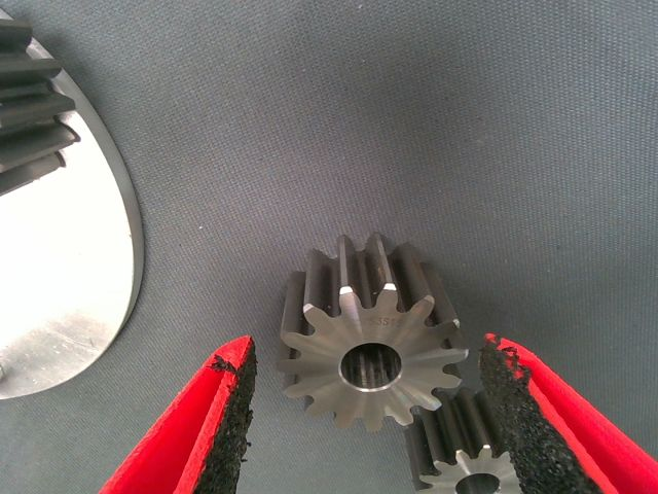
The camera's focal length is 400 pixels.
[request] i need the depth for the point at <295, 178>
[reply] Approximately 0.105 m
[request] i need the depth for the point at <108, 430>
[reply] Approximately 0.149 m
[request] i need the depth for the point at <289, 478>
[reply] Approximately 0.167 m
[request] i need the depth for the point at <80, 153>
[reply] Approximately 0.094 m
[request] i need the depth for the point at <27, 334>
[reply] Approximately 0.119 m
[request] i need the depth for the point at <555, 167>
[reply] Approximately 0.103 m
